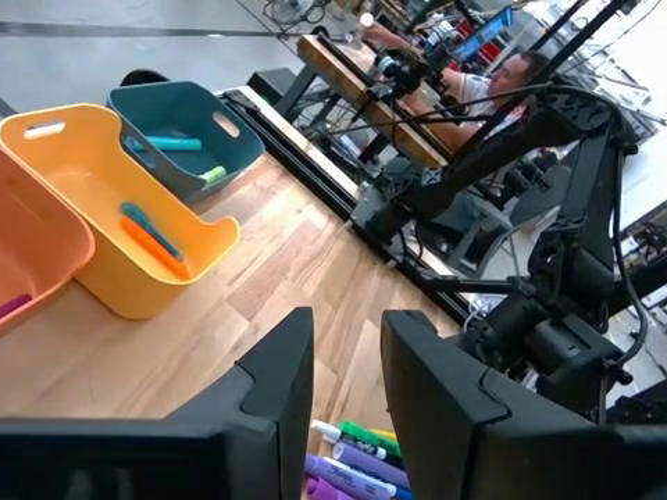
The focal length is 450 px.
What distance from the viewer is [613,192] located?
0.507m

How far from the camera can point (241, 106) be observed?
0.826 m

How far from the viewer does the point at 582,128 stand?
0.541 m

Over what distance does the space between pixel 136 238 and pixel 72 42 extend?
93.14 inches

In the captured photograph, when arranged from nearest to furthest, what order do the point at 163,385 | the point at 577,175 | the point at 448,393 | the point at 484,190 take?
the point at 448,393 < the point at 163,385 < the point at 577,175 < the point at 484,190

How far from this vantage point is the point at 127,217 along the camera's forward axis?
47.3cm

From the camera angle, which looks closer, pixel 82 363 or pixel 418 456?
pixel 418 456

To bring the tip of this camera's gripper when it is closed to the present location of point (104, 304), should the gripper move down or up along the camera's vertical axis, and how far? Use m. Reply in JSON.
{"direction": "down", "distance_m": 0.029}

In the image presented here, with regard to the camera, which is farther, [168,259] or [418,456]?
[168,259]

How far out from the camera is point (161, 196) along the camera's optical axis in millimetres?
478

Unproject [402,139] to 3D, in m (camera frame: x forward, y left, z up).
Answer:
(1.789, -0.268, 0.434)

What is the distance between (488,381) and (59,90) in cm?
233.7

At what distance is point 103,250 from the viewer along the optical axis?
349 mm

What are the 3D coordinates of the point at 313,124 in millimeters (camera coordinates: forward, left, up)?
(2953, 135, 822)

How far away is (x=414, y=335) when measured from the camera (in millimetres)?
90

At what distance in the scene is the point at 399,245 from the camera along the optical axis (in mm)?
870

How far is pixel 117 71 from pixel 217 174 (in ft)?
7.095

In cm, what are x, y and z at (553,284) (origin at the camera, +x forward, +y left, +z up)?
(46.2, -22.2, -3.4)

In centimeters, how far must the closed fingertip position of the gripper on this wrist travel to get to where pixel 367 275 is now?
64.8

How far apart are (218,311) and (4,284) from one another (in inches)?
7.82

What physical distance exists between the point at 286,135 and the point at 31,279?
24.98 inches

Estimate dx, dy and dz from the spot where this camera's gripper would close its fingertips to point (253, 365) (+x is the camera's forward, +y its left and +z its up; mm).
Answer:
(-36, 19, 1)

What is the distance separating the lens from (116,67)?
7.754 feet

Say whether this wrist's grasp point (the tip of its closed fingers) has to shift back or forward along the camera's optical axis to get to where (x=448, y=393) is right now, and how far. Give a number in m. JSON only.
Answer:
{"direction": "back", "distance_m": 0.041}

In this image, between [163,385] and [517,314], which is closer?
[163,385]

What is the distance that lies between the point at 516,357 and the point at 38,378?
1.440 feet

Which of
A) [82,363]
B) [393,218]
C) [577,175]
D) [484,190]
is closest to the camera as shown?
[82,363]
